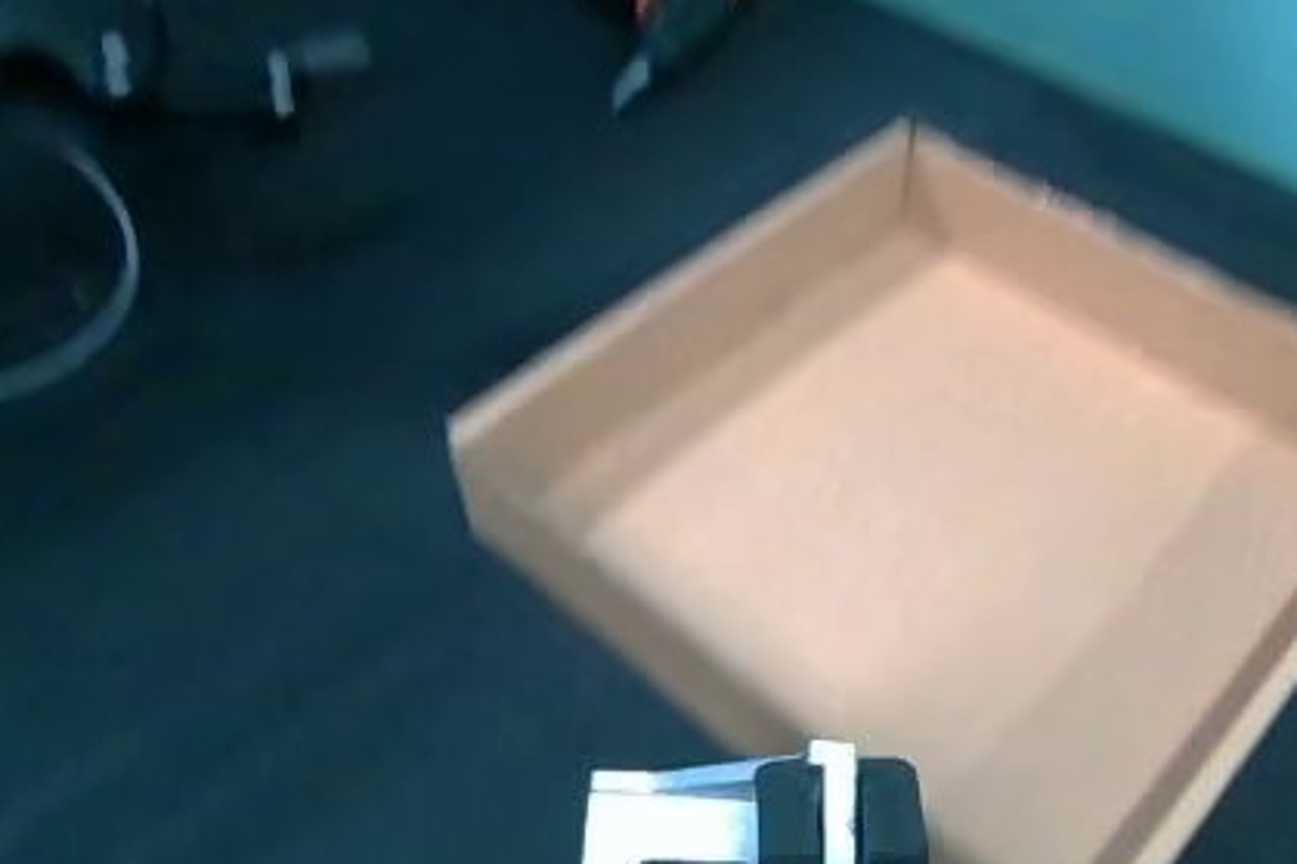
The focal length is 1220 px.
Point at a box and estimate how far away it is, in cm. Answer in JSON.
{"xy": [942, 475], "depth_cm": 36.4}
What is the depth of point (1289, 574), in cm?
34.2
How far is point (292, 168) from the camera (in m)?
0.468
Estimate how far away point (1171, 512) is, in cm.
35.7
